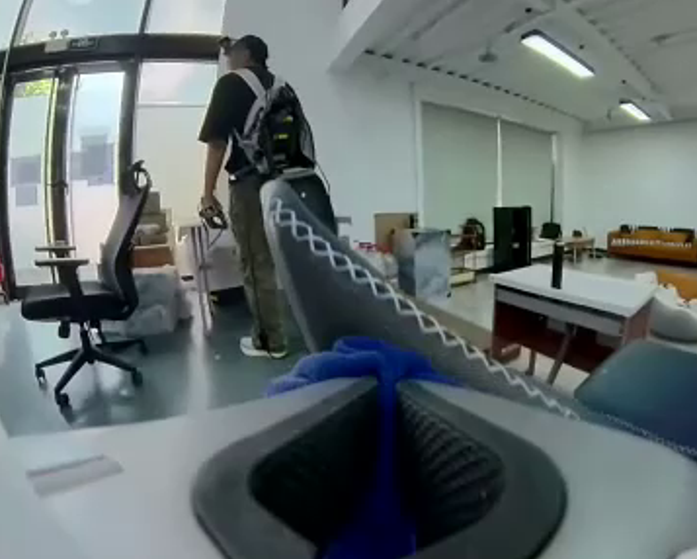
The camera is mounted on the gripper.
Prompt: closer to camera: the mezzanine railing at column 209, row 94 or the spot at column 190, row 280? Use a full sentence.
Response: I can't spot any mezzanine railing.

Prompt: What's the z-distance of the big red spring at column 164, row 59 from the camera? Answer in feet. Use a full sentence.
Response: I can't find the big red spring in this picture.

